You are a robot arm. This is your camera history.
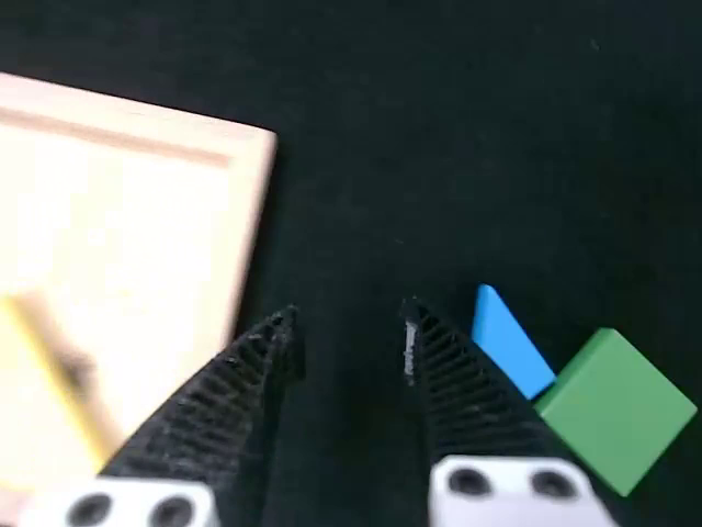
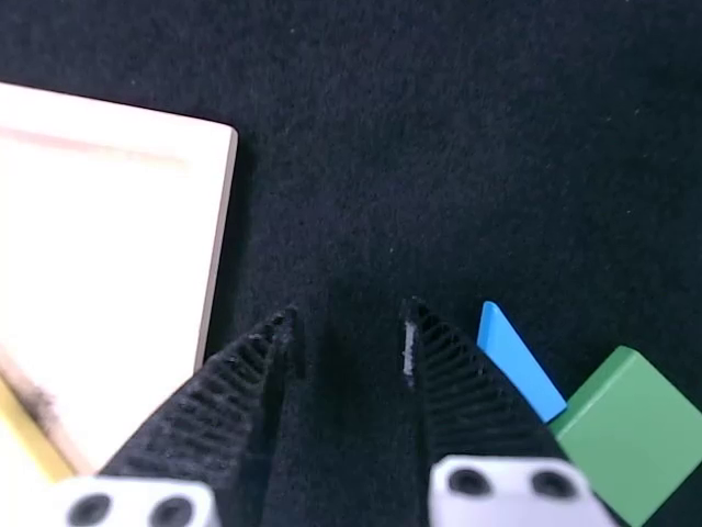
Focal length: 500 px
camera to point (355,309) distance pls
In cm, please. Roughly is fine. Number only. 14
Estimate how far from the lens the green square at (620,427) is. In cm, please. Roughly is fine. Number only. 13
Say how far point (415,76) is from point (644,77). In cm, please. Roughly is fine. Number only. 6
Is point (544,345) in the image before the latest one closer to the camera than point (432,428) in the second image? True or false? false
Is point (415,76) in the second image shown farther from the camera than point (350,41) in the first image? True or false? false
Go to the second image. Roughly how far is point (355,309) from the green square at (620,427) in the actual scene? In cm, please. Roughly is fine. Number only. 8
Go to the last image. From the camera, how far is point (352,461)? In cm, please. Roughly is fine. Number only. 14
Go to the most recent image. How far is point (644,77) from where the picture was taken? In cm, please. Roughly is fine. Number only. 14
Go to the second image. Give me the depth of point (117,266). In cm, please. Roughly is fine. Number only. 14
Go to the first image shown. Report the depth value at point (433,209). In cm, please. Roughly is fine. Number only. 16
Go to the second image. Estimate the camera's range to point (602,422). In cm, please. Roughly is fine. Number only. 13
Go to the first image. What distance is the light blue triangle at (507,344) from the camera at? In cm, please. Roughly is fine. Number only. 15
